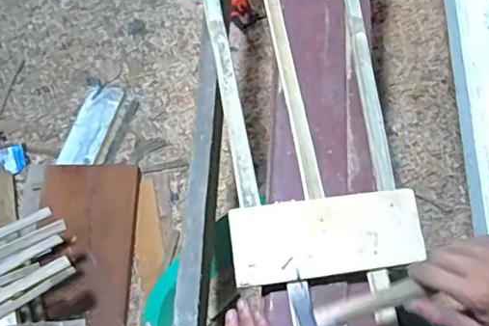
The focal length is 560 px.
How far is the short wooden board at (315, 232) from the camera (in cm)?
60.0
